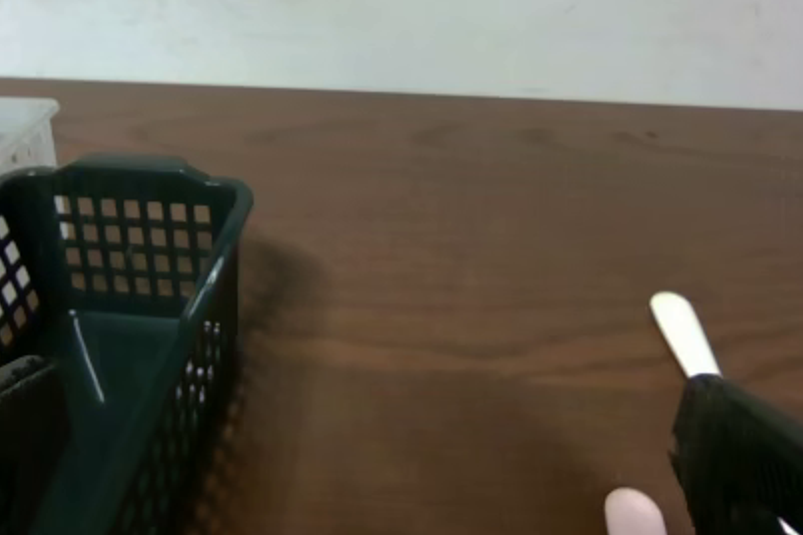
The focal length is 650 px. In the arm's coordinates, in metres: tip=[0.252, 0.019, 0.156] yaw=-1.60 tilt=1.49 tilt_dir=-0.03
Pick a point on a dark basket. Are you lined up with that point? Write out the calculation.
Dark basket: pixel (142, 322)
Where the gripper would land if lowered vertically: below the image
Gap right in the image: about -0.128 m
Gap up in the image: about 0.200 m
Image right, in the arm's axes = (cos(yaw), sin(yaw)) = (cos(-1.60), sin(-1.60)) = (-0.029, -1.000)
Image up, in the arm's axes = (-sin(yaw), cos(yaw)) = (1.000, -0.029)
Move = gap right * image right + gap up * image up = -0.128 * (-0.029, -1.000) + 0.200 * (1.000, -0.029) = (0.204, 0.122) m
Target = tip + move = (0.252, 0.019) + (0.204, 0.122) = (0.456, 0.141) m
Distance to move = sqrt(0.204^2 + 0.122^2) = 0.238 m
Lined up (within 0.02 m)? 0.238 >= 0.02, so no
